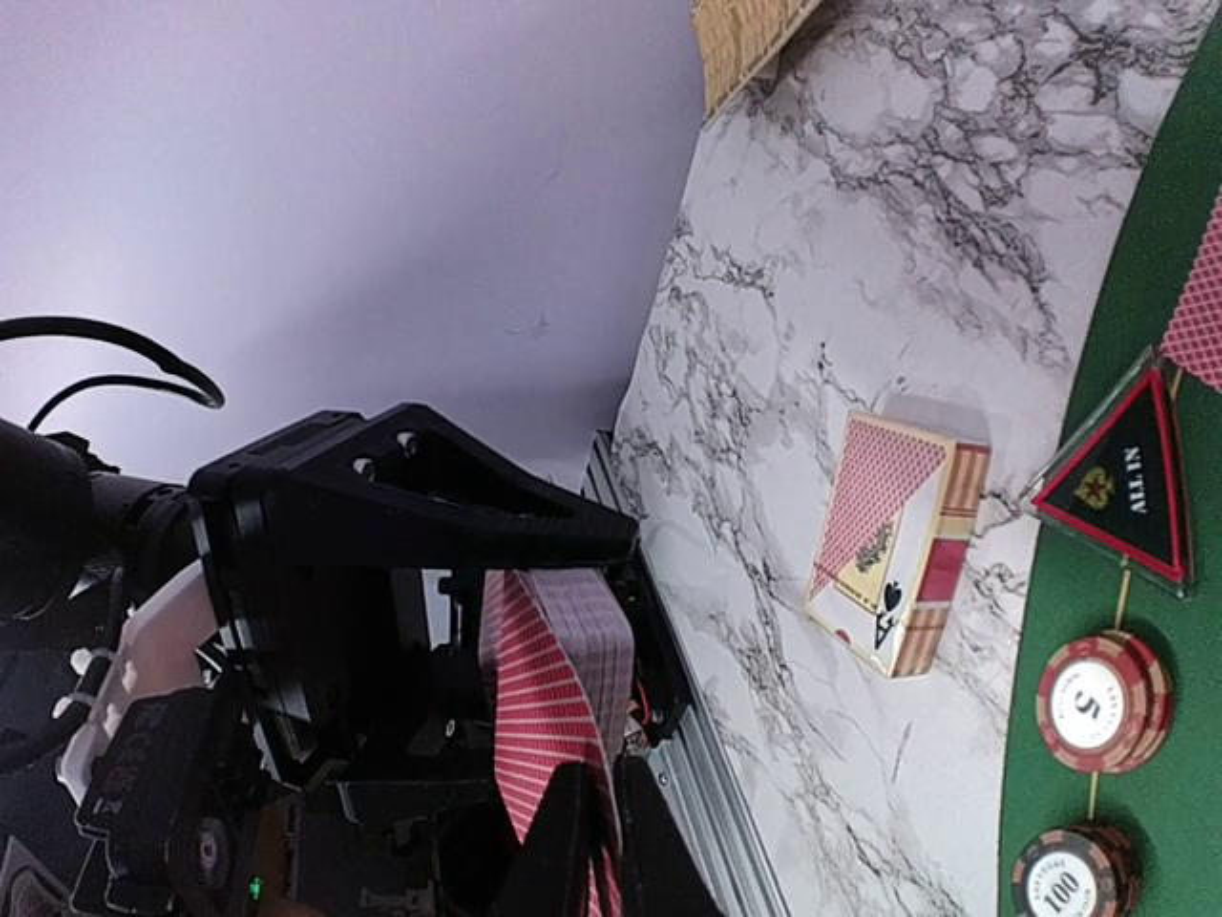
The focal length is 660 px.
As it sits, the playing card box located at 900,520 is 2 centimetres tall.
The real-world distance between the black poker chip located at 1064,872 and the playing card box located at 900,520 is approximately 14 centimetres.
